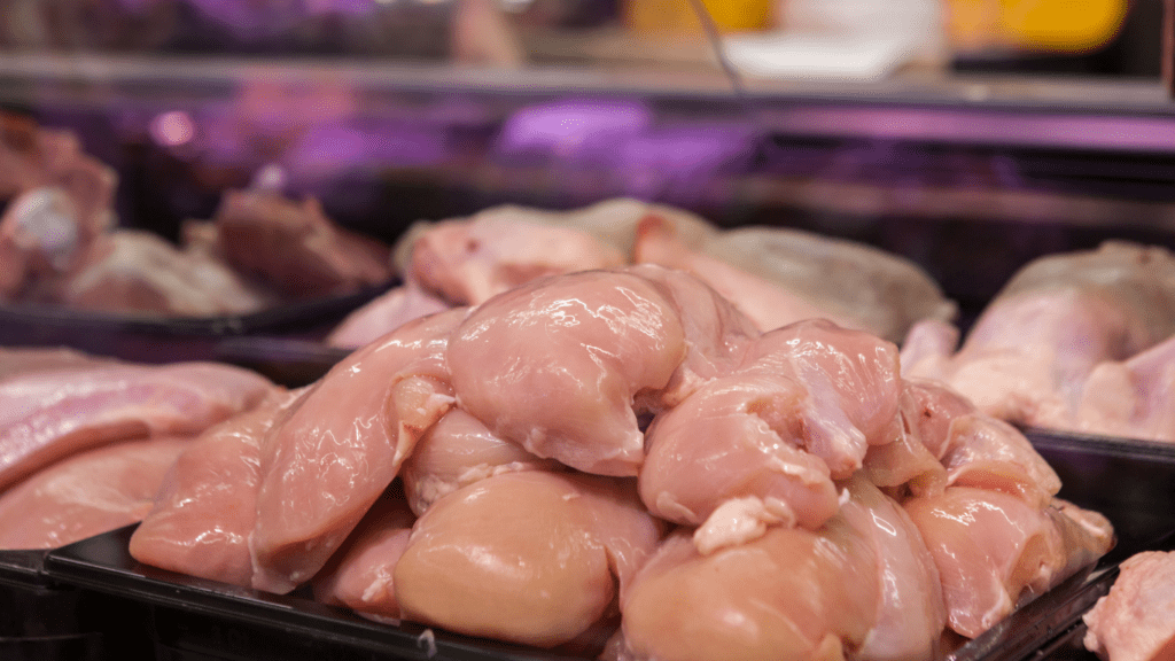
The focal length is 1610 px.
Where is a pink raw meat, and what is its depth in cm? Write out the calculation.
Position in the image: (345, 449)
Edges: (254, 584), (456, 310)
Size in pixels = sqrt((456 - 254)^2 + (584 - 310)^2) = 340 px
Actual size ≈ 14.0 cm
Distance from the camera = focal length * actual size / size in pixels = 1610 * 14.0 / 340 = 66.3 cm
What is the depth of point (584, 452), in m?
0.633
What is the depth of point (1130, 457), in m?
0.752
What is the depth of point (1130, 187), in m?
0.950
